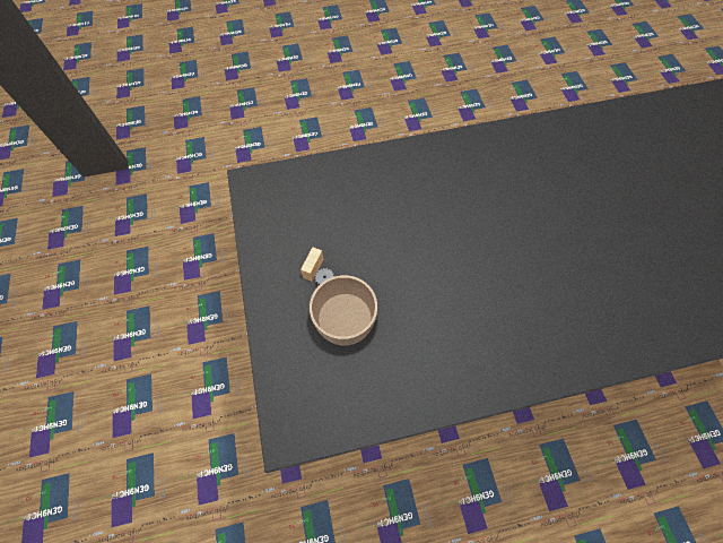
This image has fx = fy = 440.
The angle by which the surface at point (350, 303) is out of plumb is 90 degrees.
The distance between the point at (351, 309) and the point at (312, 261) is 12.8 centimeters.
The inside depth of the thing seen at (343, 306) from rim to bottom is 6.7 centimeters.
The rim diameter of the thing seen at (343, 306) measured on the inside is 12.1 centimeters.
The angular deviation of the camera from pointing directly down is 26 degrees.
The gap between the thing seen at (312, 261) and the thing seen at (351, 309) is 4.5 centimeters.
